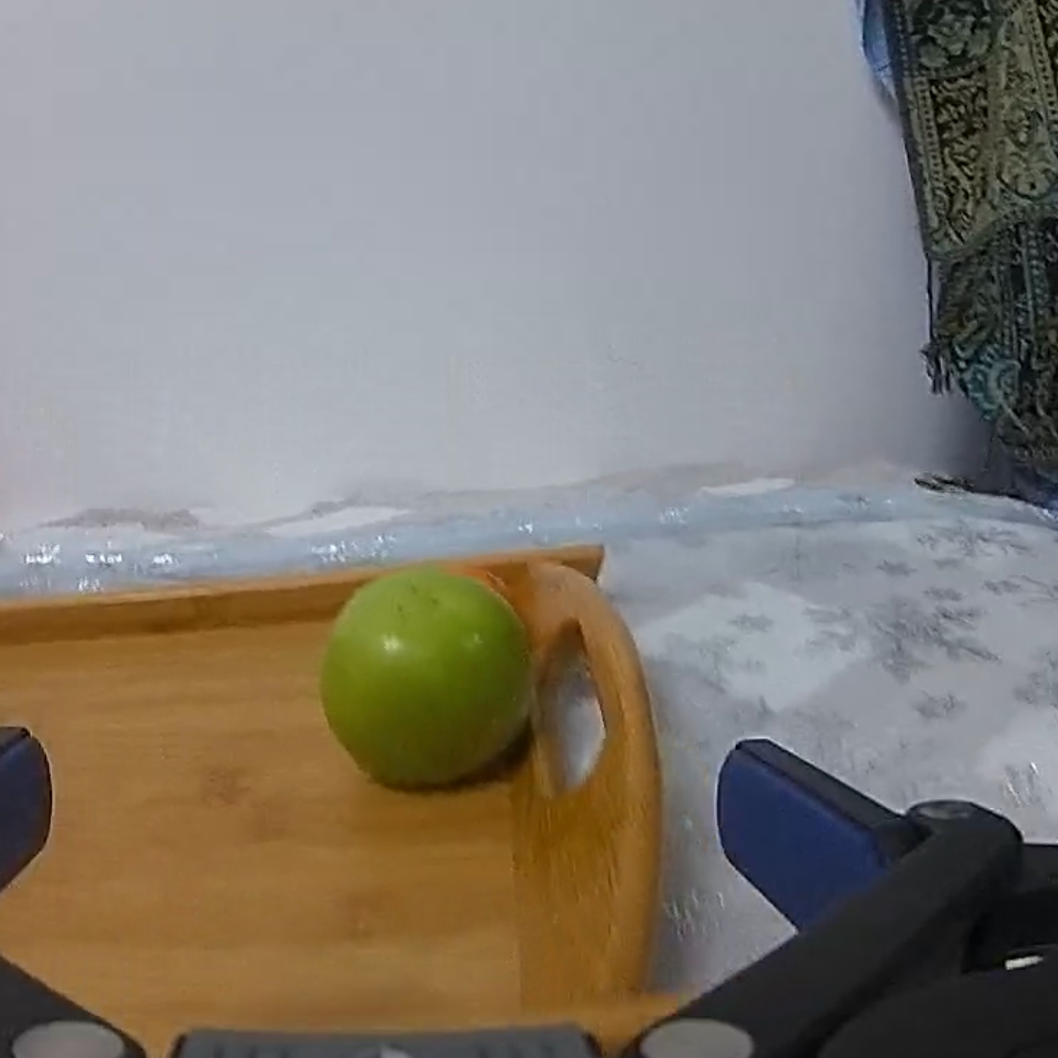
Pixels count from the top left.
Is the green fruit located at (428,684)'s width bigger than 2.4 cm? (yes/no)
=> yes
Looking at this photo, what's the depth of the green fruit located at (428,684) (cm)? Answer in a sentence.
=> The green fruit located at (428,684) is at a depth of 27.1 cm.
